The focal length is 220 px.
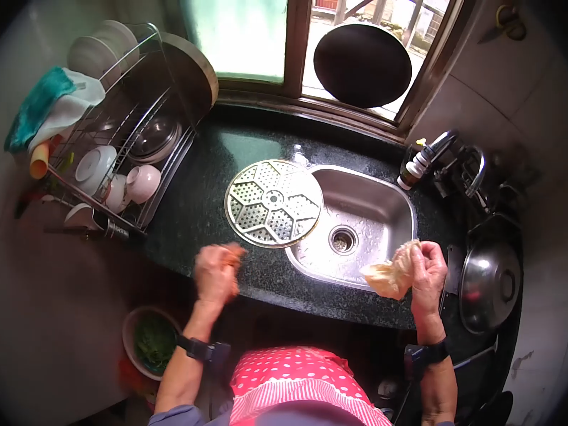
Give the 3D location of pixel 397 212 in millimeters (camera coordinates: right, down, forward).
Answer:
(393, -7, 683)

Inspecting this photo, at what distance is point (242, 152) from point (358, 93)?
433 mm

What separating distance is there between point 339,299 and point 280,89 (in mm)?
647

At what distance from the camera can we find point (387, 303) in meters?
0.512

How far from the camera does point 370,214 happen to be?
2.543ft

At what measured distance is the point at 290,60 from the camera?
1.653 feet

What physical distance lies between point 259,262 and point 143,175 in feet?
1.287

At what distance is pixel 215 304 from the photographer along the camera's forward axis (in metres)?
0.361

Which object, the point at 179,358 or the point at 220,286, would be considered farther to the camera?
the point at 220,286

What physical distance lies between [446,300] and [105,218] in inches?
37.44

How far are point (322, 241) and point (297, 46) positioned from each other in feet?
2.037

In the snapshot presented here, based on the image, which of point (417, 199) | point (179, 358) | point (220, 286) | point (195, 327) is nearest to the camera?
point (179, 358)

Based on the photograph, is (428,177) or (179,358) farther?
(428,177)

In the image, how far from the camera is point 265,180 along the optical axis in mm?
632

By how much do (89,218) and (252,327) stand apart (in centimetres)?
98.6

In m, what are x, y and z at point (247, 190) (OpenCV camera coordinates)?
(-0.104, -0.064, 0.616)

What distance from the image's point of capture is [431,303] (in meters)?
0.255

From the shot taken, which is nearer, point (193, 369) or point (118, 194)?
point (193, 369)

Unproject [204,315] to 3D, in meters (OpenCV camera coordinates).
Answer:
(-0.143, 0.184, 0.343)

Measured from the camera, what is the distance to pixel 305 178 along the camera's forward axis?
64.0 centimetres

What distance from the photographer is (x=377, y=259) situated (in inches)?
28.25

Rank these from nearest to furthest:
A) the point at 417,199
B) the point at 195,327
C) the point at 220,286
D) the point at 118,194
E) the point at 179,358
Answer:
the point at 179,358 → the point at 195,327 → the point at 220,286 → the point at 118,194 → the point at 417,199

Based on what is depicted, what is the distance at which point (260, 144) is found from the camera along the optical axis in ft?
2.259
